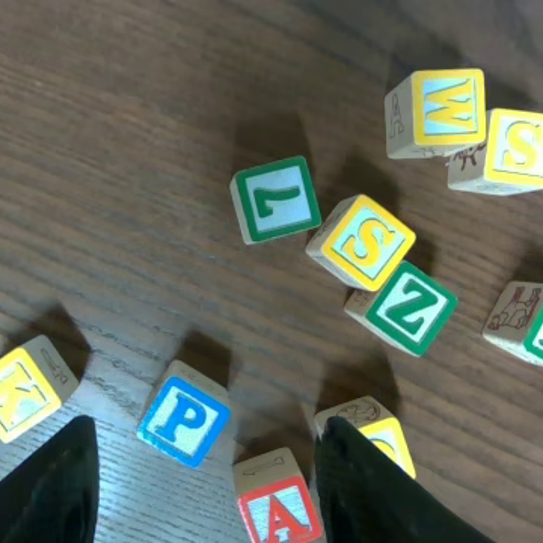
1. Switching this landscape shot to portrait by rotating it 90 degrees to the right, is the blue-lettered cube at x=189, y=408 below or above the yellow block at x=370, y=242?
above
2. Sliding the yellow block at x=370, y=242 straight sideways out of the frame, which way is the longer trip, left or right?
left
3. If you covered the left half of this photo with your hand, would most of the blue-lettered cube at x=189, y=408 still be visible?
no
